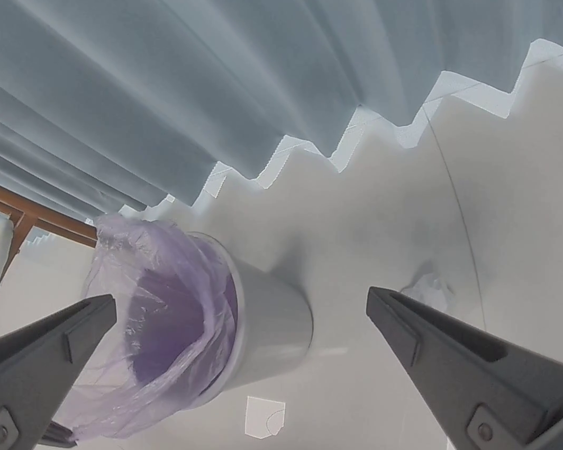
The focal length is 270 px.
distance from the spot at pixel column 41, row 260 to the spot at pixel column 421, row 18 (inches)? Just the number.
76.7
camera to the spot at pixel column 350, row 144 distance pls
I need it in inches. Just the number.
21.8
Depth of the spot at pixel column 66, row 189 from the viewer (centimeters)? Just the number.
72.7
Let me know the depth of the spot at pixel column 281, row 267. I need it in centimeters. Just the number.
54.3
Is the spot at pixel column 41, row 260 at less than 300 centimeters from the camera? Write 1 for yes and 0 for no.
1
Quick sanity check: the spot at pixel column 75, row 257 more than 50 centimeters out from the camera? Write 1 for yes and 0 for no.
1
